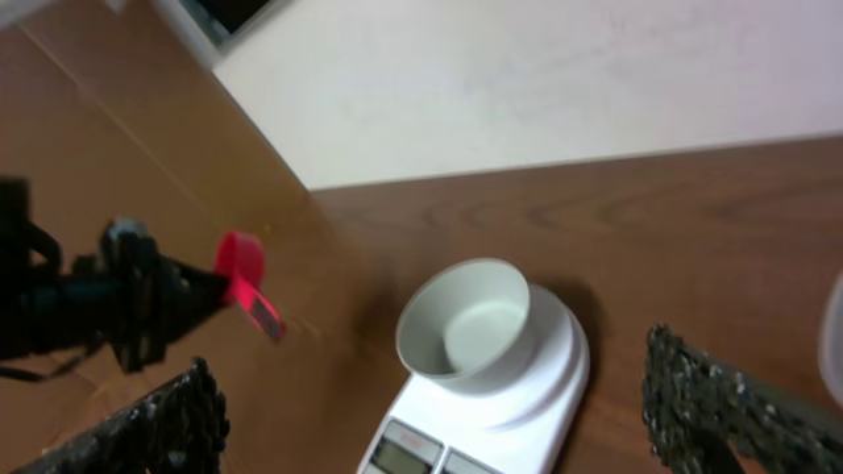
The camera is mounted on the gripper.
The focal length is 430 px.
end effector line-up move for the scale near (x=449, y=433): 3 cm right; 22 cm down.
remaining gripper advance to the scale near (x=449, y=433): 17 cm.
